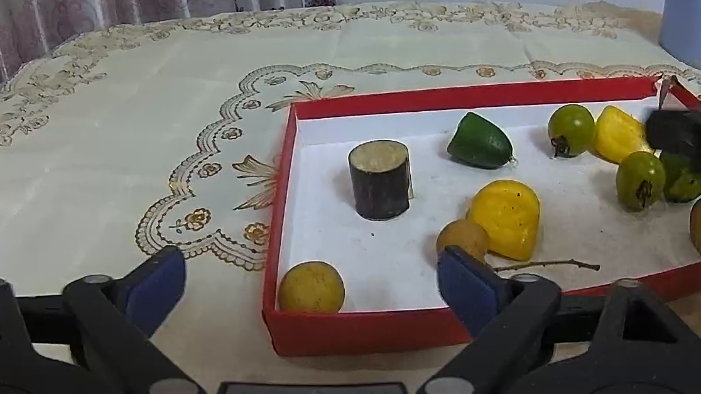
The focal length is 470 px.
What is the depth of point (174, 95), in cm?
45.7
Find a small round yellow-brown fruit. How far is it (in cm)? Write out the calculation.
Location: (311, 287)
Endpoints: (280, 285), (344, 287)
Apparent size = sqrt((344 - 280)^2 + (287 - 285)^2) = 64 px
True size ≈ 2.8 cm
Distance from the camera = focal length * true size / apparent size = 470 * 2.8 / 64 = 20.6 cm
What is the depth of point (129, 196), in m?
0.313
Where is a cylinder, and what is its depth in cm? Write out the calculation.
Location: (377, 165)
Endpoints: (377, 140), (384, 219)
Apparent size = sqrt((384 - 377)^2 + (219 - 140)^2) = 79 px
True size ≈ 4.5 cm
Distance from the camera = focal length * true size / apparent size = 470 * 4.5 / 79 = 26.8 cm
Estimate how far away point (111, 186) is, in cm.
32.4
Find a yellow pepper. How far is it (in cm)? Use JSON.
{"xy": [506, 208], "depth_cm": 22.6}
